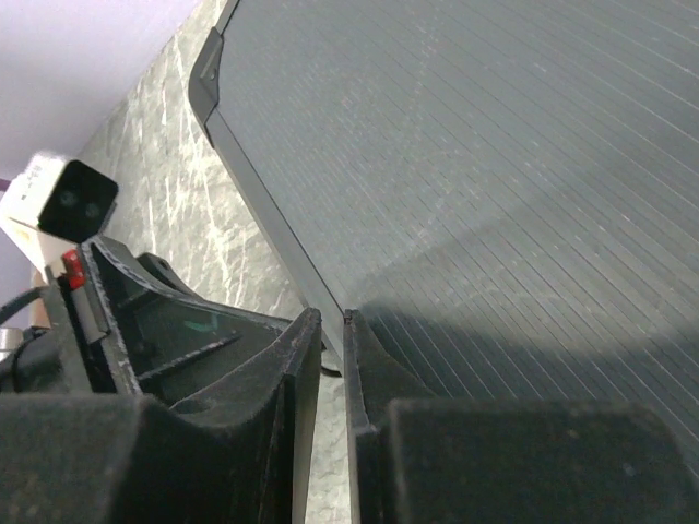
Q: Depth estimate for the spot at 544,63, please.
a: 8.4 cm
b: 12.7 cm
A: b
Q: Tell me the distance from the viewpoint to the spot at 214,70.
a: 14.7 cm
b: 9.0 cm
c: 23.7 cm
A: c
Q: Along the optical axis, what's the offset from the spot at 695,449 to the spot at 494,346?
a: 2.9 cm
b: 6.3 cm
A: a
